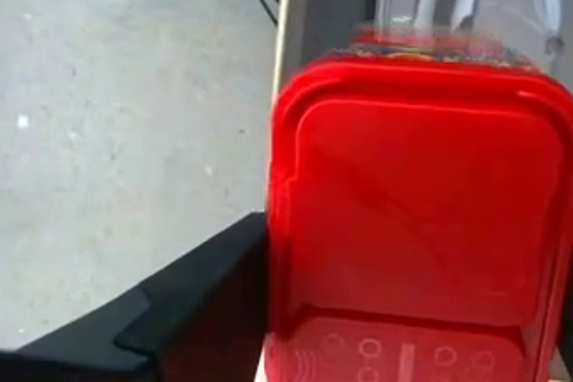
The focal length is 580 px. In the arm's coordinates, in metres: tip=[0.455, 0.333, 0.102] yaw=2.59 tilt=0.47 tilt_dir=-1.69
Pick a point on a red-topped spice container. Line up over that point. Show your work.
Red-topped spice container: pixel (412, 247)
Going straight down, the gripper lands at: (406, 246)
Error right in the picture ≈ 0.003 m
Error up in the picture ≈ 0.002 m
Picture right, in the arm's axes = (cos(yaw), sin(yaw)) = (cos(2.59), sin(2.59)) = (-0.852, 0.524)
Picture up, in the arm's axes = (-sin(yaw), cos(yaw)) = (-0.524, -0.852)
Move = error right × picture right + error up × picture up = 0.003 × (-0.852, 0.524) + 0.002 × (-0.524, -0.852) = (-0.004, 0.000) m
Goal = tip + move = (0.455, 0.333) + (-0.004, 0.000) = (0.451, 0.333) m
Length of the move = √((-0.004)² + 0.000²) = 0.004 m
Lined up already (within 0.02 m)? 0.004 < 0.02, so yes
